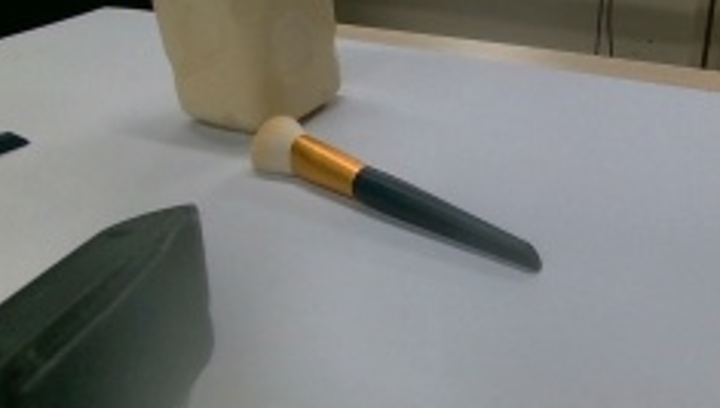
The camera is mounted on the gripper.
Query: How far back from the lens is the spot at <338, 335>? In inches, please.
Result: 9.7 inches.
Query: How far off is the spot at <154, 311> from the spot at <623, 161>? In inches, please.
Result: 11.9 inches.
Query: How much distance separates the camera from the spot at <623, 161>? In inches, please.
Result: 13.0 inches.
